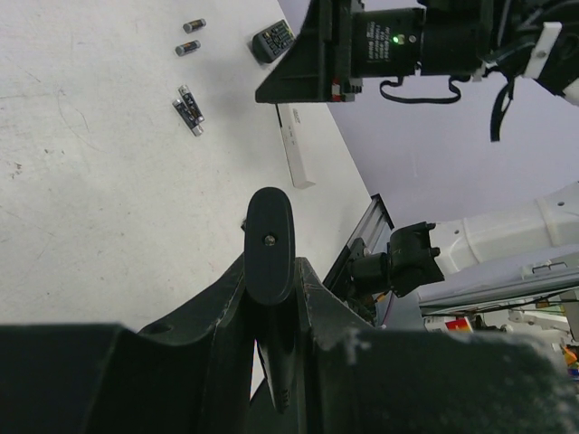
Find the difference in distance from the camera, pixel 541,245 versus pixel 311,48.

4.5 inches

Is the camera more than 20 inches away from pixel 317,75?

no

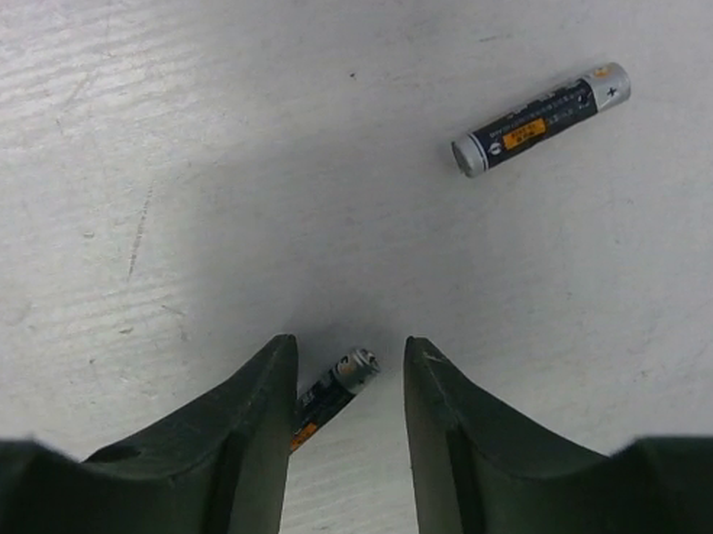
Find the difference in distance from the camera, pixel 396,502 versus pixel 477,12.

1.8 inches

Is the camera more than 2.4 inches away from pixel 131,130?

yes

